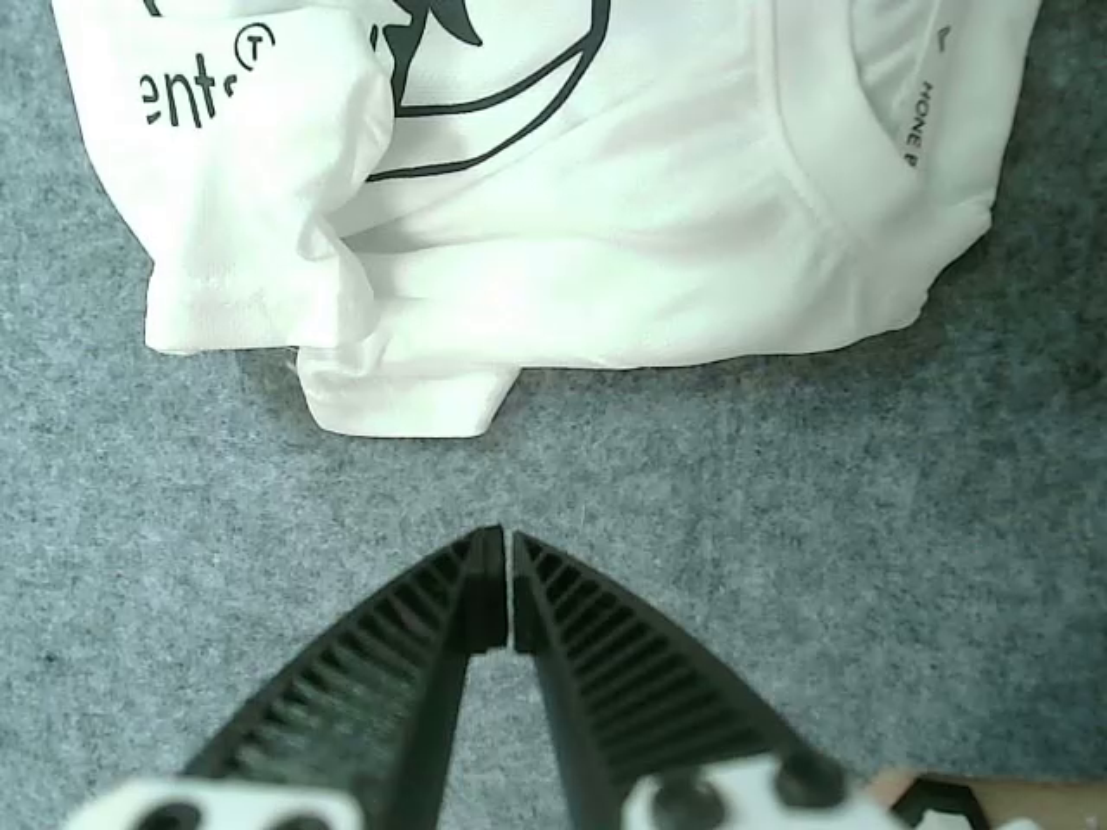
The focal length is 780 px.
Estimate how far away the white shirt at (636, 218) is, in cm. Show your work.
Actual size ≈ 23.3 cm
Opposite edges: (123, 218), (990, 218)
Apparent size = 990 - 123 = 867 px
Depth = focal length · actual size / apparent size = 780 · 23.3 / 867 = 21.0 cm
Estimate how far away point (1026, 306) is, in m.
0.187
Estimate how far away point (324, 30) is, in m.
0.183
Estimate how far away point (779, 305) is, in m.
0.182
